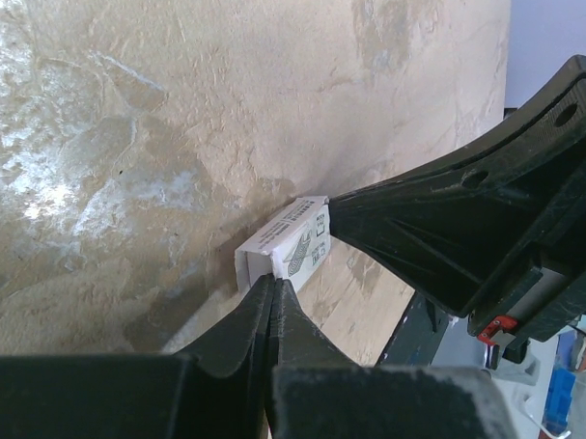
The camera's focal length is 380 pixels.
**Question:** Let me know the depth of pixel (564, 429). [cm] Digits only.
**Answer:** 211

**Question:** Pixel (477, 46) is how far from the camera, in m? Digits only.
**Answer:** 0.39

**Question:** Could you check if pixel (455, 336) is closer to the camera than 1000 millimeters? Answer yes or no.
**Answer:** yes

